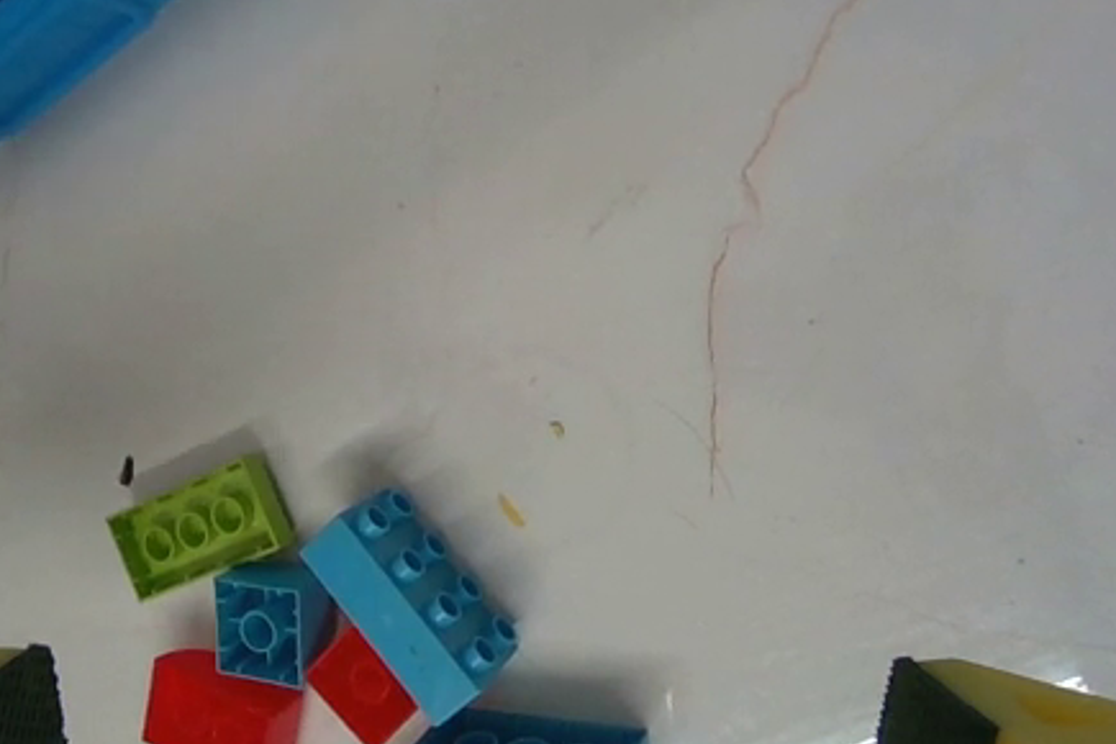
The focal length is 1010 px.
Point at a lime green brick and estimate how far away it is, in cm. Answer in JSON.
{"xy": [219, 522], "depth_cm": 32.9}
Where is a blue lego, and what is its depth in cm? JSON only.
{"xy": [378, 560], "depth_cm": 28.5}
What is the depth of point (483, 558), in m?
0.304
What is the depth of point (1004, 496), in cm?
24.6
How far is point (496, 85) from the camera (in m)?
0.286
